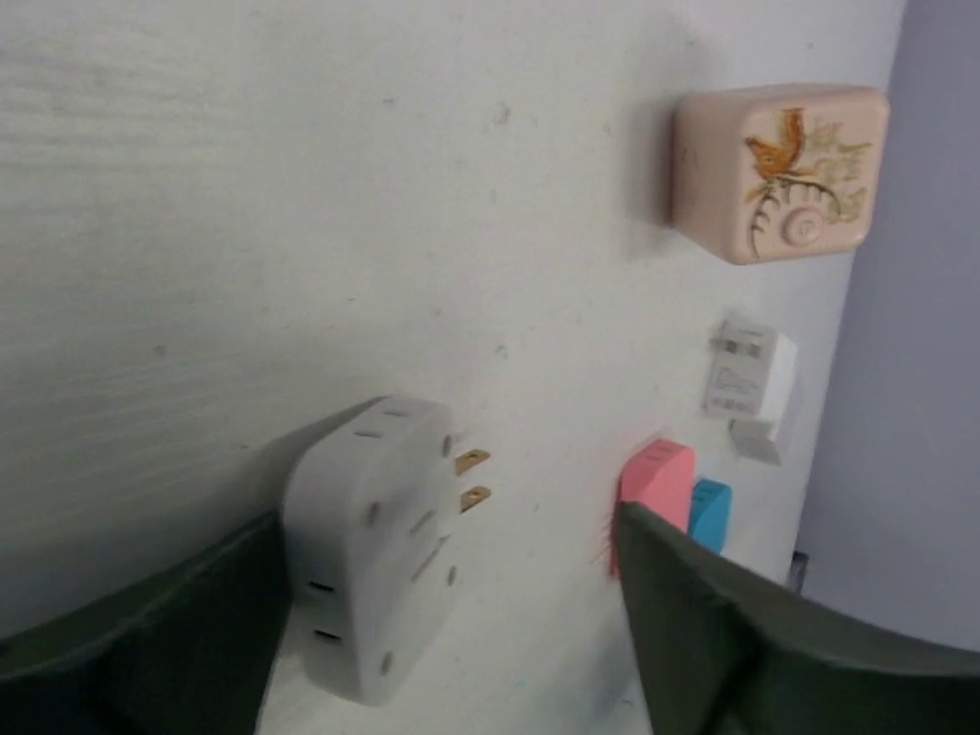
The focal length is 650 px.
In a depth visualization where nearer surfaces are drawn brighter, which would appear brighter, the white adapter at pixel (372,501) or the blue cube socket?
the white adapter

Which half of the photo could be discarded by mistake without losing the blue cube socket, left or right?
left

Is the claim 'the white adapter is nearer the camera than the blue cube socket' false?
no

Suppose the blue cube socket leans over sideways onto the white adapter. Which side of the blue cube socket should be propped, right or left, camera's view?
left

